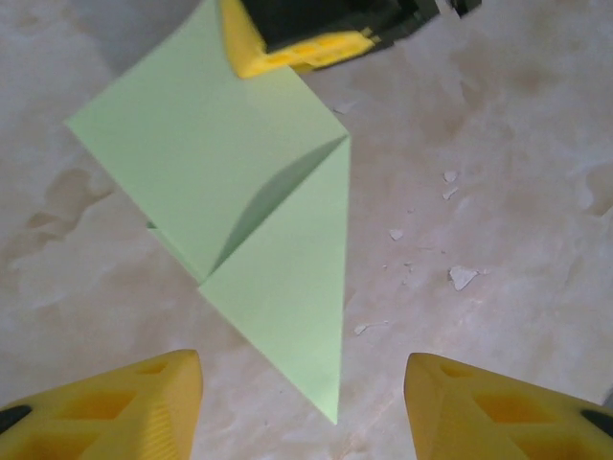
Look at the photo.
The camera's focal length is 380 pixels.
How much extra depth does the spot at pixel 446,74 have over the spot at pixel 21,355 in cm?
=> 4.2 cm
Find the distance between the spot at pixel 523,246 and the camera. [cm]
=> 21.2 cm
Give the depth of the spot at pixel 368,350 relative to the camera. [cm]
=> 19.7 cm
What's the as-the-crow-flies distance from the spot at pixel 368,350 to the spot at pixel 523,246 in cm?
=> 10.7 cm
